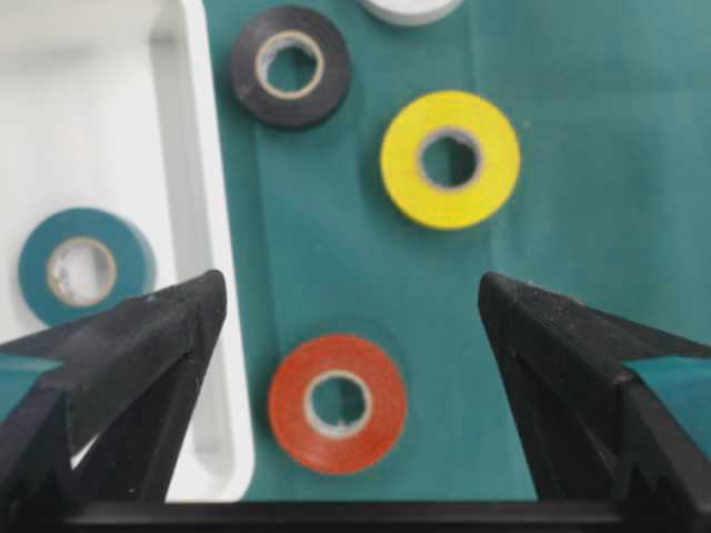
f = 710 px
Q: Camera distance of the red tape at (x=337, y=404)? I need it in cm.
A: It's 40.2 cm away.
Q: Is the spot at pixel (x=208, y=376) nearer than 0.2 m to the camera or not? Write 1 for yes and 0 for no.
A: 0
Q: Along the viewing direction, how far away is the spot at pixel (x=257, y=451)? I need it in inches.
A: Roughly 15.9 in.
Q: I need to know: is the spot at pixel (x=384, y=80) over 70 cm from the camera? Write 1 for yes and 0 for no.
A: 0
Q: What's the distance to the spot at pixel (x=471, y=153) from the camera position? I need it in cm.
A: 40.4 cm from the camera.
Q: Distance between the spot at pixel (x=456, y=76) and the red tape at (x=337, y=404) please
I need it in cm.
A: About 20.1 cm.
